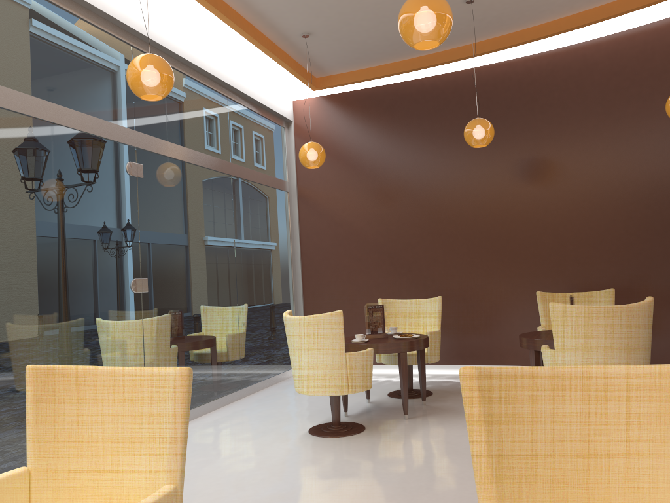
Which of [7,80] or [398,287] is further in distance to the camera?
[398,287]

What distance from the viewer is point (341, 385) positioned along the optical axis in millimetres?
4556

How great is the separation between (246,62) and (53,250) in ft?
12.1

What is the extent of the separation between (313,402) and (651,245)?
13.0ft

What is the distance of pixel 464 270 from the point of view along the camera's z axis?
23.8 ft

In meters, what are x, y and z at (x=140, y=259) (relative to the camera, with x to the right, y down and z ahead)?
(-1.67, 0.07, 4.99)

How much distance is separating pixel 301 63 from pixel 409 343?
403cm

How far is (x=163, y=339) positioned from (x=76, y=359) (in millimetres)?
1040

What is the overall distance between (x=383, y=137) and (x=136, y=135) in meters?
3.61

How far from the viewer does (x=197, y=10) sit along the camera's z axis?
5.51 meters

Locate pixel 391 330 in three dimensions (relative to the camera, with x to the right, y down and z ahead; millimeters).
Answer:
(562, 783, 5764)

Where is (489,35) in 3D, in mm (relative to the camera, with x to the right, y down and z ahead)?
(1807, -2525, 6775)

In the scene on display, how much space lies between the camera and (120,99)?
4.89 metres

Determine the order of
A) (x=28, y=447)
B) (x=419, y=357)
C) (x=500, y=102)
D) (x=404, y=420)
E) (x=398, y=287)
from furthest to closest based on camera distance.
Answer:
1. (x=398, y=287)
2. (x=500, y=102)
3. (x=419, y=357)
4. (x=404, y=420)
5. (x=28, y=447)

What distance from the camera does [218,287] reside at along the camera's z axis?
6146 millimetres

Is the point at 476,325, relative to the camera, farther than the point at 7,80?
Yes

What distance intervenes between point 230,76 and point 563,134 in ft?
12.7

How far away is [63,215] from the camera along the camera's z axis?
4.22m

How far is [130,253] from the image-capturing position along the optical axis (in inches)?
192

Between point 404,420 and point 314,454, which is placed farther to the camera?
point 404,420

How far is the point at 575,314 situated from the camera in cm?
390

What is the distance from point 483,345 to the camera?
7142 mm

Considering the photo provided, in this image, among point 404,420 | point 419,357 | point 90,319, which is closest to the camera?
point 90,319
